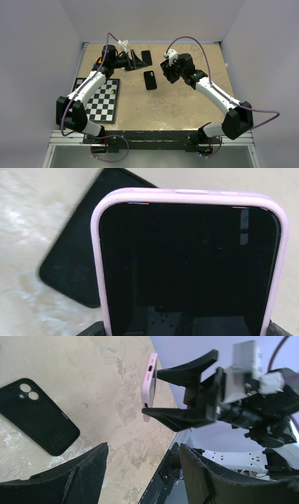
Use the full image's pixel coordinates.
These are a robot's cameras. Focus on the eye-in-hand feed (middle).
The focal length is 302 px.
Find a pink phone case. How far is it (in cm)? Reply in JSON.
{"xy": [98, 232], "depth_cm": 11.2}
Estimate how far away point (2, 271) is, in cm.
31.1
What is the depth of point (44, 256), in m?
0.32
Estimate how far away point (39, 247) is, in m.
0.32
